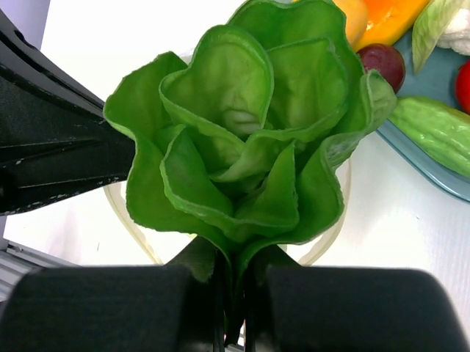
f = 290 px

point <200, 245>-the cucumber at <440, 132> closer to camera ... Point <200, 245>
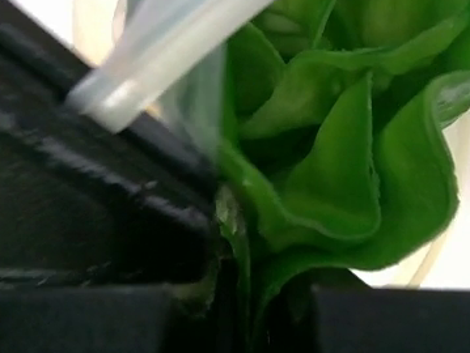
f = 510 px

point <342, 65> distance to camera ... 8.6 cm
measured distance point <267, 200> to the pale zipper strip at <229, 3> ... 3.3 cm
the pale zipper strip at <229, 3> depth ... 6.1 cm
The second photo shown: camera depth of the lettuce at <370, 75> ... 8.5 cm
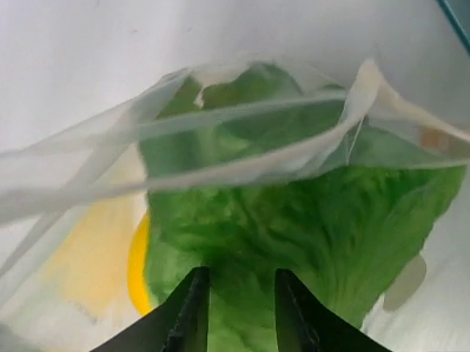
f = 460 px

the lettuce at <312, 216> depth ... 16.2 cm
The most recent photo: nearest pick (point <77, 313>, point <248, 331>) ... Point <248, 331>
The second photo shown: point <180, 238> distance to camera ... 6.9 cm
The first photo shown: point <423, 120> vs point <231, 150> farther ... Point <423, 120>
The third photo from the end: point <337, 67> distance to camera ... 9.1 cm
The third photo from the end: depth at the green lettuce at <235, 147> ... 9.4 cm
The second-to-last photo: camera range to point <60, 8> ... 44.6 cm
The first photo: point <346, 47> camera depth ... 10.2 cm
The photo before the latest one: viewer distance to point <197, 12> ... 6.0 cm
